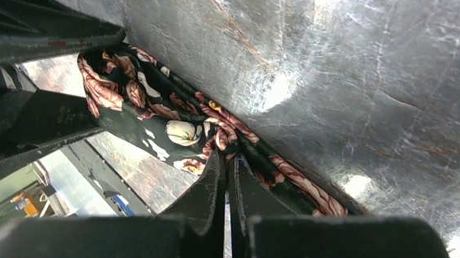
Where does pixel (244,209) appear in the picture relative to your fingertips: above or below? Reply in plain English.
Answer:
In the picture, pixel (244,209) is below the fingertips.
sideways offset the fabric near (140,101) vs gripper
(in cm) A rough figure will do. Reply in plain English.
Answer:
Lining my fingers up with the fabric near (140,101) takes a sideways move of 4 centimetres to the left.
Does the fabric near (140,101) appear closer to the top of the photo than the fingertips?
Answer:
Yes.
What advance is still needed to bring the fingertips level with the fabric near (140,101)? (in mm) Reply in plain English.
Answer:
The forward offset of the fabric near (140,101) from the gripper's fingertips along the approach axis is 21 millimetres.
